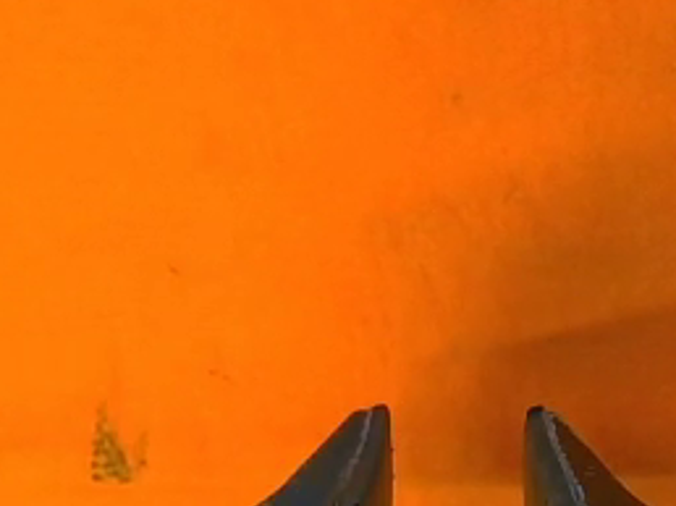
Prompt: Distance of pixel (617, 334) from the lens? No need to be exact. Write numbers in words.
Response: Six inches.

Prompt: What's the straight distance from pixel (140, 470) over to pixel (622, 17)? No need to be exact. Write numbers in words.
Response: Five inches.

Prompt: What's the length of the vector from pixel (617, 334) to pixel (90, 499)? No need to be exact. Write numbers in words.
Response: Four inches.

Prompt: How far back from the lens is pixel (247, 187)? No need to be exact. Write numbers in words.
Response: Seven inches.

Prompt: What is the true 3D distance from pixel (247, 187) to pixel (396, 273)? No need to be exact. Write numbers in words.
Response: One inch.

Prompt: How much larger is the depth of pixel (56, 184) than that of pixel (622, 17)? No need to be exact. Write numbers in words.
Response: Two inches.

